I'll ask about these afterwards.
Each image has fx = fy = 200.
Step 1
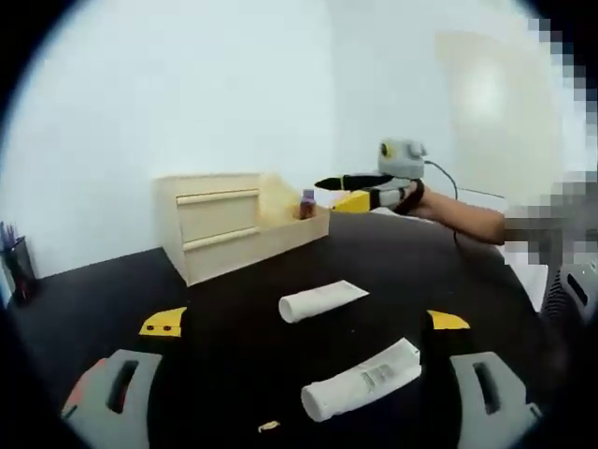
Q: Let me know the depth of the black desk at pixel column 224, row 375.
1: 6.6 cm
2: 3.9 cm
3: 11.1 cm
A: 3: 11.1 cm
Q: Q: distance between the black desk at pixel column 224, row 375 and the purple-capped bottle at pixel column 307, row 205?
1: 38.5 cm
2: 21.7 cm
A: 1: 38.5 cm
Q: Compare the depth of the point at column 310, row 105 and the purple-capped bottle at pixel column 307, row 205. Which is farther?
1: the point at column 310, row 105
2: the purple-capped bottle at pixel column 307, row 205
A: 1: the point at column 310, row 105
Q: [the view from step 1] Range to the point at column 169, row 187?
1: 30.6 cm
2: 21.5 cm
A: 2: 21.5 cm
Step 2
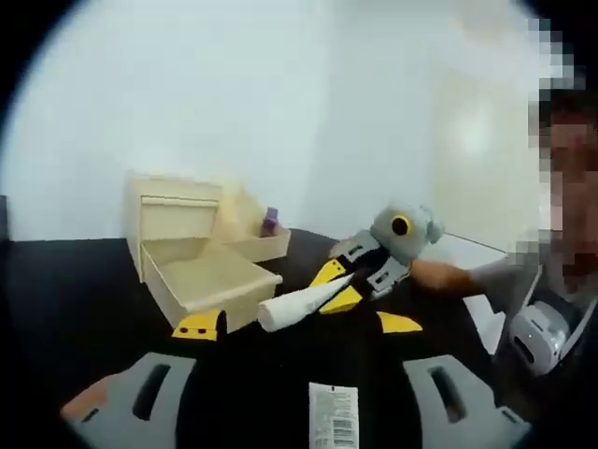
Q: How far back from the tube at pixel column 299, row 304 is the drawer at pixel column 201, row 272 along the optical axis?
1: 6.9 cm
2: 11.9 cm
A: 2: 11.9 cm
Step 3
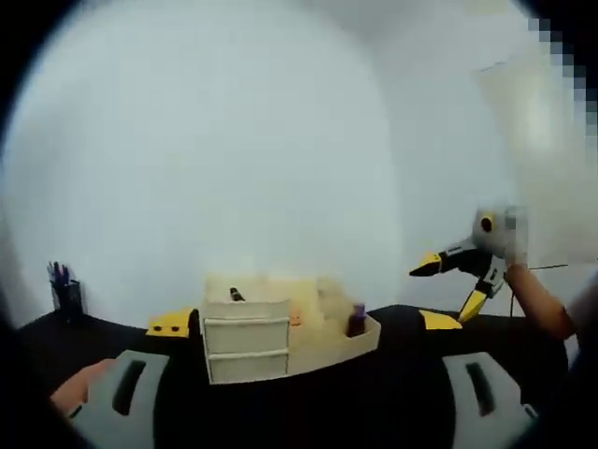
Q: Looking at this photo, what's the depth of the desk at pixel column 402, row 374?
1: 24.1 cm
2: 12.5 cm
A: 1: 24.1 cm
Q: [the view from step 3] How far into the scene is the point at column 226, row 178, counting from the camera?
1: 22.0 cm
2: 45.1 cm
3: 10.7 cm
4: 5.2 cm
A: 2: 45.1 cm
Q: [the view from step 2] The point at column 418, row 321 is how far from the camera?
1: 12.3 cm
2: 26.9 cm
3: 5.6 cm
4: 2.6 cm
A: 2: 26.9 cm
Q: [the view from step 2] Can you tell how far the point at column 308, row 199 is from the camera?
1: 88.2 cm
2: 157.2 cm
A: 1: 88.2 cm
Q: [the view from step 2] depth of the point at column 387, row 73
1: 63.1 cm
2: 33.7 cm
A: 1: 63.1 cm
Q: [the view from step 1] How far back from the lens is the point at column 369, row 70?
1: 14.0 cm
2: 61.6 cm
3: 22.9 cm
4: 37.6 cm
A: 2: 61.6 cm
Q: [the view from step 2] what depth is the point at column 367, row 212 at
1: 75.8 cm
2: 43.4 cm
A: 1: 75.8 cm
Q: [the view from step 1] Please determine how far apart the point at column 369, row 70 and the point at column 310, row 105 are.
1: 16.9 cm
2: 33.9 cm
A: 2: 33.9 cm
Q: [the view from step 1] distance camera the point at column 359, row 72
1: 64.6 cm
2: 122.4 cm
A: 1: 64.6 cm
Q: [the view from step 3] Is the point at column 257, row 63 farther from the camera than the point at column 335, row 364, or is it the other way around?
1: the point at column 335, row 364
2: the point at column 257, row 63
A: 2: the point at column 257, row 63
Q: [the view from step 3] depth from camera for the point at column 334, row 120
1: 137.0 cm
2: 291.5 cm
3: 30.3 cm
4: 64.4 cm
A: 4: 64.4 cm
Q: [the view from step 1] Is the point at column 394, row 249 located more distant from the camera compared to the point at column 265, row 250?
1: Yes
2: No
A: 1: Yes
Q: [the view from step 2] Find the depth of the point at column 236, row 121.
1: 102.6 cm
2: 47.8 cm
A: 2: 47.8 cm
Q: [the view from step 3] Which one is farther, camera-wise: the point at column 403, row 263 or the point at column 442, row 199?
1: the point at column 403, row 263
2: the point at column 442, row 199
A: 1: the point at column 403, row 263
